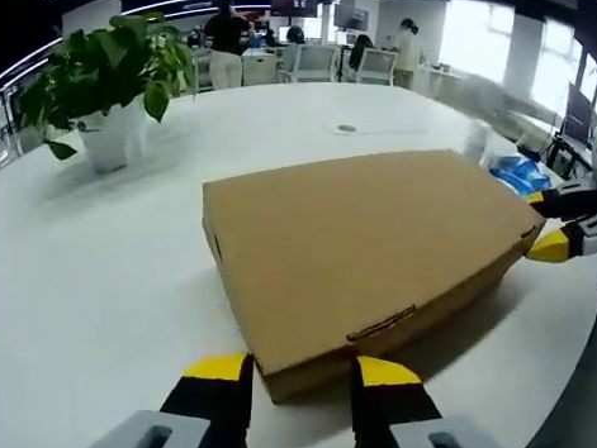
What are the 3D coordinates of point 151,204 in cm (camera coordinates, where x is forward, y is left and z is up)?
(33.7, 20.8, 2.9)

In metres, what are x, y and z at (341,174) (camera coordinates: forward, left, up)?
(0.202, -0.033, 0.039)

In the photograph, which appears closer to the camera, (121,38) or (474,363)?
(474,363)

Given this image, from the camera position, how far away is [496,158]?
40.0 centimetres

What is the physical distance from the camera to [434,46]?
3.81m

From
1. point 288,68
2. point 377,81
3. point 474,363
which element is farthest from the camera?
point 377,81

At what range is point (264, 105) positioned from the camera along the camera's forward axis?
2.307 feet

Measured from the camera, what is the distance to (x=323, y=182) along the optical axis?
7.50 inches

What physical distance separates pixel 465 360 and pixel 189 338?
23.9 centimetres

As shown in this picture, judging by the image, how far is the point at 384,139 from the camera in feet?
1.76

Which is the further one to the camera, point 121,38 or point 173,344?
point 121,38

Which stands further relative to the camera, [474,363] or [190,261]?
[190,261]

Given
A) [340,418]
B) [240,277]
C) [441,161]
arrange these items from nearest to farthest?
[240,277] → [340,418] → [441,161]

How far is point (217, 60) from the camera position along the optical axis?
2245mm

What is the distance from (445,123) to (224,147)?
2.238 ft

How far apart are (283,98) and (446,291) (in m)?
0.79

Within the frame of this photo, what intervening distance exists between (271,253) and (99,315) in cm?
20.6

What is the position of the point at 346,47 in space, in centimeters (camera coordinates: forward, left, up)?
(292.8, -61.9, 234.2)

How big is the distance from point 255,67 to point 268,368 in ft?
10.19

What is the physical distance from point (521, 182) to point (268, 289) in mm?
479

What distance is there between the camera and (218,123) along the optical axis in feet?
1.93

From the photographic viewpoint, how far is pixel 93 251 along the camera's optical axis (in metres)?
0.26

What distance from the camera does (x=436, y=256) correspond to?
144mm
